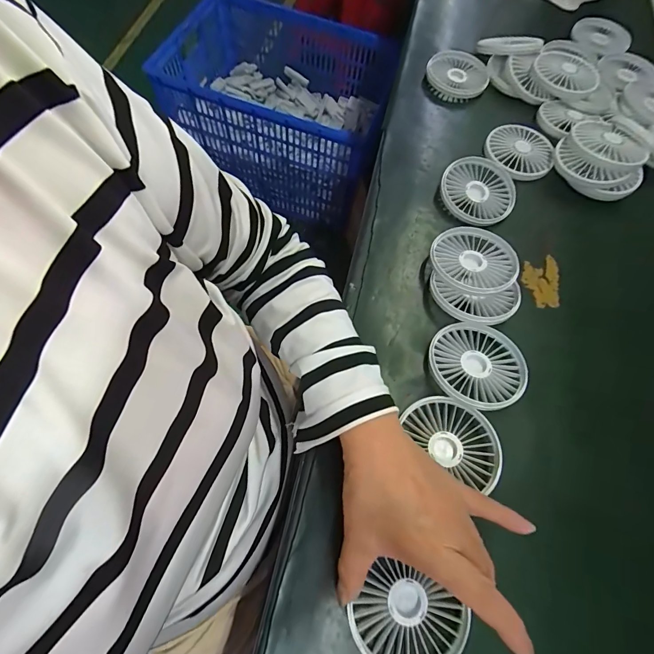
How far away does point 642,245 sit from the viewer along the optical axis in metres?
0.426

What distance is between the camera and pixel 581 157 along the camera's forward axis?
0.420 metres

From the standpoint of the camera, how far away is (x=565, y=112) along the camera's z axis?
0.499 meters

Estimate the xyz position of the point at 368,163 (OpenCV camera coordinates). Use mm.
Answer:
(112, -438, 946)

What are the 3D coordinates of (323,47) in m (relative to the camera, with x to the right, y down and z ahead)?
(-0.012, -0.907, 1.149)

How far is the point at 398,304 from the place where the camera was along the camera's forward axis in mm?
369

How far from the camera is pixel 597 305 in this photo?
1.264ft

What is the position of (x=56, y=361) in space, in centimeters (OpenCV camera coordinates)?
(-11.1, 1.4, 14.6)

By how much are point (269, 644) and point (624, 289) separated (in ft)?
1.583

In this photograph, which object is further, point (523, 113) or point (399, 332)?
point (523, 113)

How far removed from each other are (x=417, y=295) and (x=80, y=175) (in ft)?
1.009

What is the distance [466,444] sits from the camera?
31.2 cm

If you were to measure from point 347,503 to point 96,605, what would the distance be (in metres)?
0.147

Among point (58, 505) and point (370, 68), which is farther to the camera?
point (370, 68)

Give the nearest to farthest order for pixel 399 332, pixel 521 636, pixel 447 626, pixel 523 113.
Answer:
pixel 521 636 → pixel 447 626 → pixel 399 332 → pixel 523 113

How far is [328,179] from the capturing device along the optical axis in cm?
107.3

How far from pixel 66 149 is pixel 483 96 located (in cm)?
55.6

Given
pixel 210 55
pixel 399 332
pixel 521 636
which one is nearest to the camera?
pixel 521 636

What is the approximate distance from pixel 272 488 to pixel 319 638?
11.5cm

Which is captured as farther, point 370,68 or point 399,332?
point 370,68

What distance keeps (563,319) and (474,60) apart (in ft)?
1.349

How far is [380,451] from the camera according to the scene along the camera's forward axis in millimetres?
241

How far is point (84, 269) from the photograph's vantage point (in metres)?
0.154
